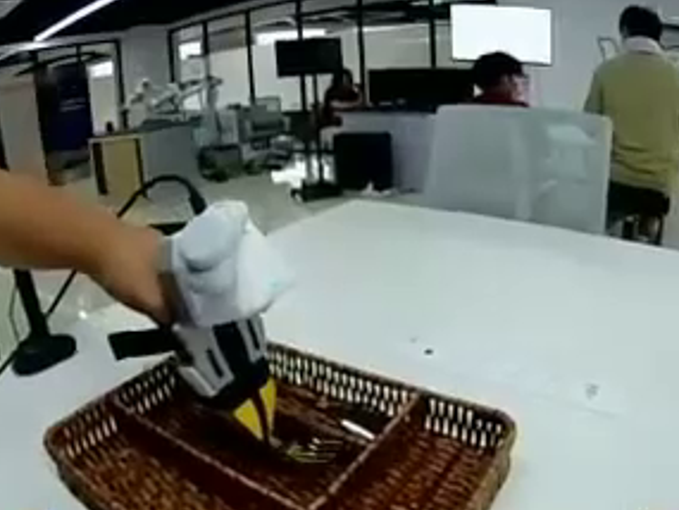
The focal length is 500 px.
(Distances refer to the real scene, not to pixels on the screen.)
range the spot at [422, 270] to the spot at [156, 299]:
579 mm
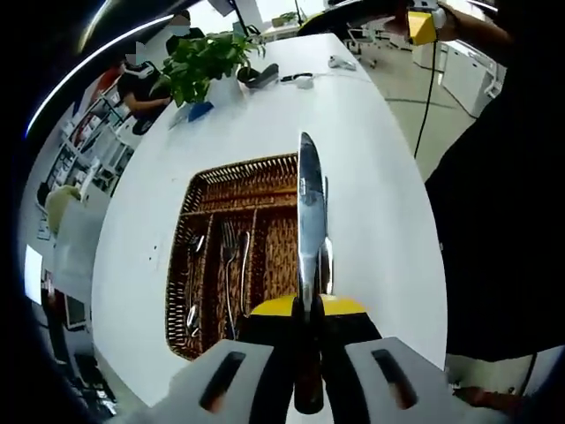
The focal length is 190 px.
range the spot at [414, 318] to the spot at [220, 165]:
494 mm
